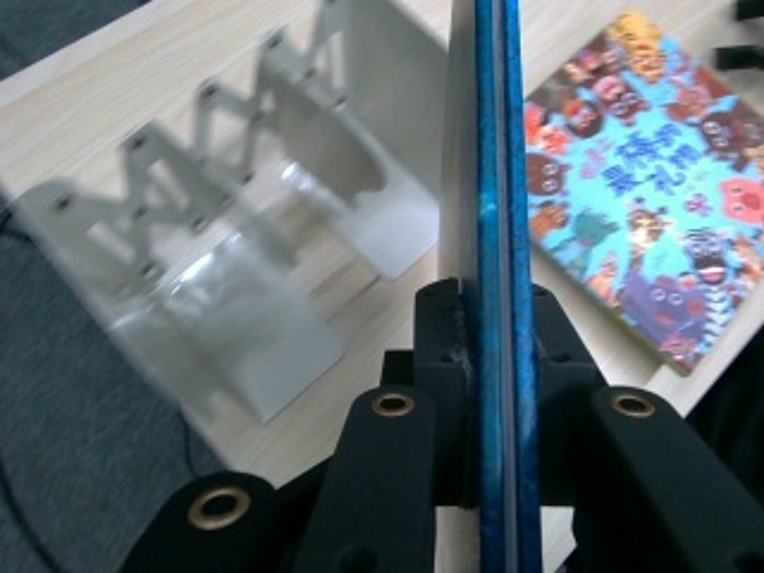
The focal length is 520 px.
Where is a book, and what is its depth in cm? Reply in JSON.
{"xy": [674, 187], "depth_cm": 46.1}
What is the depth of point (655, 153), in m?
0.469
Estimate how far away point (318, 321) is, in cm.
42.0
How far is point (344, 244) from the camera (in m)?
0.439
